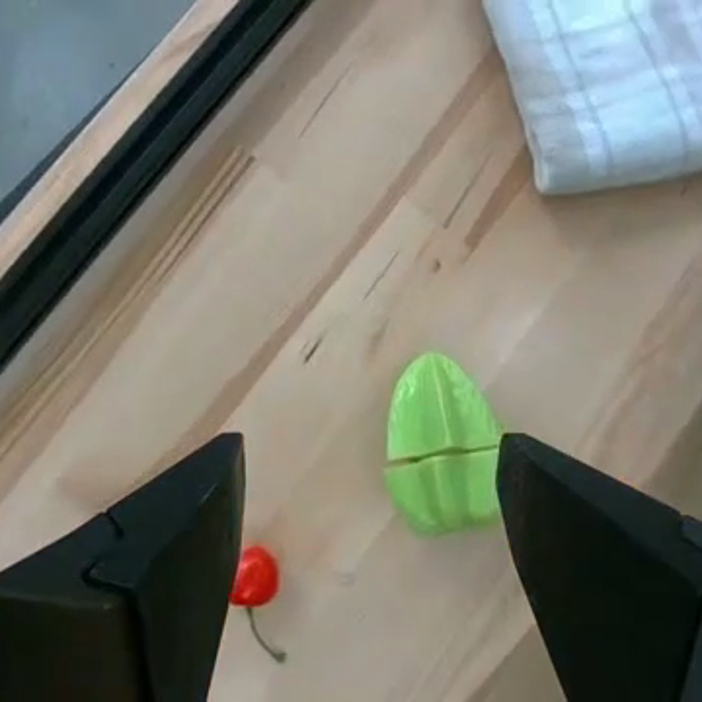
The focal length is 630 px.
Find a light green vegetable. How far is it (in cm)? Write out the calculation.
Pixel: (441, 447)
Edge pixels: (441, 533), (446, 356)
Apparent size = sqrt((446 - 441)^2 + (533 - 356)^2) = 177 px
Physical size: about 7.5 cm
Depth = focal length * physical size / apparent size = 630 * 7.5 / 177 = 26.7 cm
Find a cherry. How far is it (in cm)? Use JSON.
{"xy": [254, 574], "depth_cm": 28.0}
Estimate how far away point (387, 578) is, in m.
0.287
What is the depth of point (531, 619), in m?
0.289
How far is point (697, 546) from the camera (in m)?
0.067
